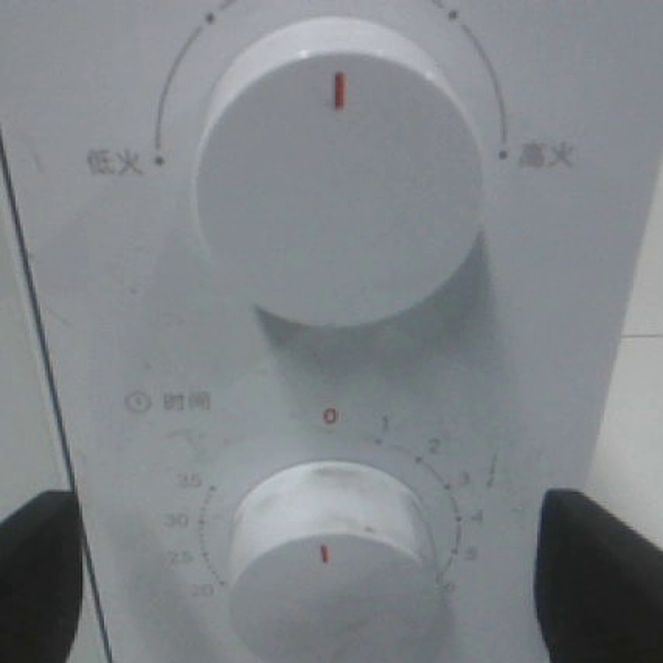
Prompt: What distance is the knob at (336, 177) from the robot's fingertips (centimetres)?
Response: About 5.8 cm.

